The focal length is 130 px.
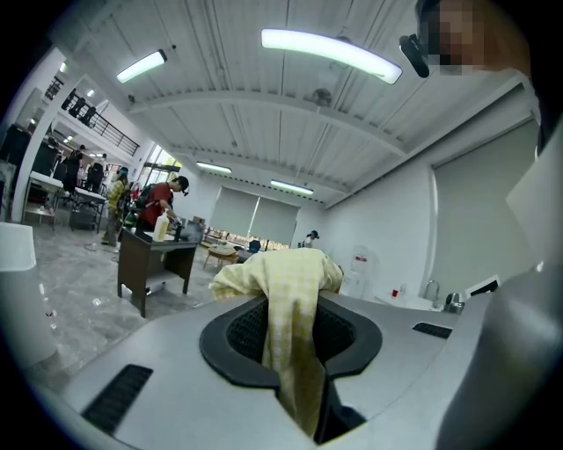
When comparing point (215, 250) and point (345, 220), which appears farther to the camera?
point (345, 220)

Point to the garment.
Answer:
(287,277)

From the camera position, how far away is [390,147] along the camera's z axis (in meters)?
1.418

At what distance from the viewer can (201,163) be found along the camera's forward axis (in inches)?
131.40

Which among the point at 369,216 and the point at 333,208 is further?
the point at 333,208

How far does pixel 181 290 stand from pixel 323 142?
325.5cm

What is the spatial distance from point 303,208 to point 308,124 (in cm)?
266.1

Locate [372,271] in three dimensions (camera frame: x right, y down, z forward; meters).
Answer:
(1.466, 0.777, 1.946)

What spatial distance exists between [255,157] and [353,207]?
110.58 inches

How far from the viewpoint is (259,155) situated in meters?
3.005

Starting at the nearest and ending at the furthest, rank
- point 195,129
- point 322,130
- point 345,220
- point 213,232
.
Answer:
point 322,130 < point 195,129 < point 345,220 < point 213,232

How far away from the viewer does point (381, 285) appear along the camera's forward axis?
1.644 meters

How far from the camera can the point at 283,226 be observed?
4081 mm

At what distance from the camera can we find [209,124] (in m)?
2.142

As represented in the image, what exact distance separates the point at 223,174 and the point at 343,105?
3.949 metres

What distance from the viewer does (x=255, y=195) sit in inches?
161.51

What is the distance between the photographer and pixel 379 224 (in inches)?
82.74

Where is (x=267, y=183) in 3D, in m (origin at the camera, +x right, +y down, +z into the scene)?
(-0.541, -1.318, 4.074)
